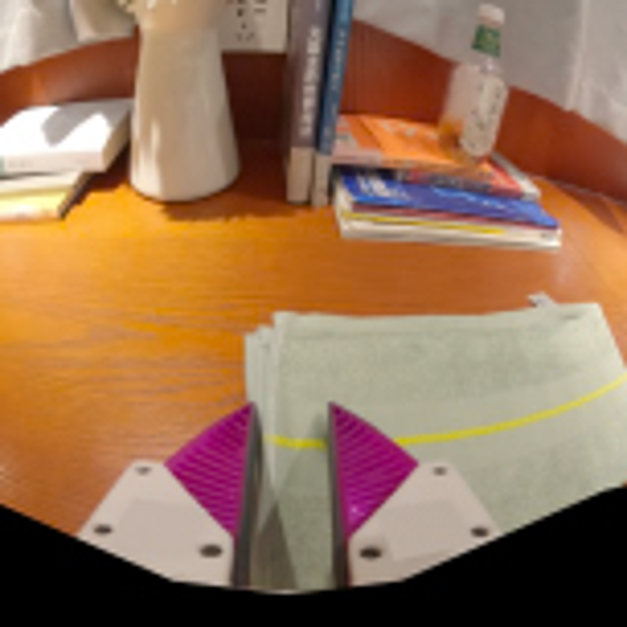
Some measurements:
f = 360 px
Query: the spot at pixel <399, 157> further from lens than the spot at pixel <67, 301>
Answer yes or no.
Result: Yes.
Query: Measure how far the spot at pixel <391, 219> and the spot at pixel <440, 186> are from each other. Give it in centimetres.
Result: 9.8 centimeters.
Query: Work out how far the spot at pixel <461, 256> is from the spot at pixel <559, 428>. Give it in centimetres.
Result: 19.8 centimeters.
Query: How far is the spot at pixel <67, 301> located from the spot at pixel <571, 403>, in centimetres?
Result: 41.4 centimeters.
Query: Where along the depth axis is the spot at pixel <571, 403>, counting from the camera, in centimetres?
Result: 22.1 centimeters.
